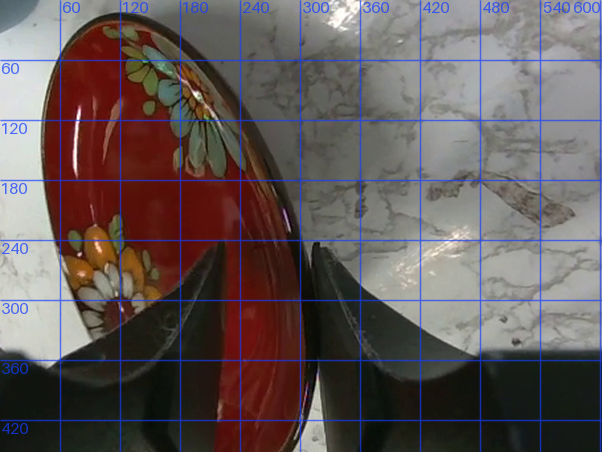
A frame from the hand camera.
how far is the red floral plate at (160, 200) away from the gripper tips 6.7 cm
